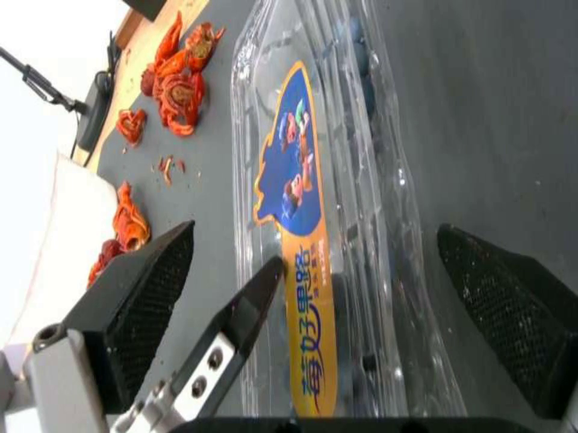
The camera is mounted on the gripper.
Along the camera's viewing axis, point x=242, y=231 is 23.4 cm out.
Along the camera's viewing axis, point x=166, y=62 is 36.2 cm out.
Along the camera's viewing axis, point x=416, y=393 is 13.0 cm out.
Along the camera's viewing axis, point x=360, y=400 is 13.5 cm out.
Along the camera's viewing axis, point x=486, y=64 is 13.8 cm out.
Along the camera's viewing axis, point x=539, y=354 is 7.4 cm out.
